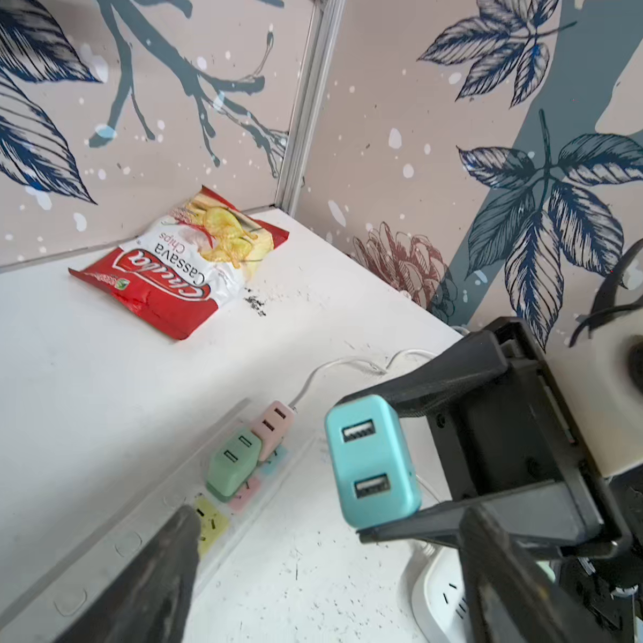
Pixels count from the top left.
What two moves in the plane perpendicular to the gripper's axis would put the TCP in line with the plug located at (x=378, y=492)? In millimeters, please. right by 19 mm and down by 22 mm
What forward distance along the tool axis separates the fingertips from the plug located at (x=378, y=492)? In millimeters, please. approx. 26 mm
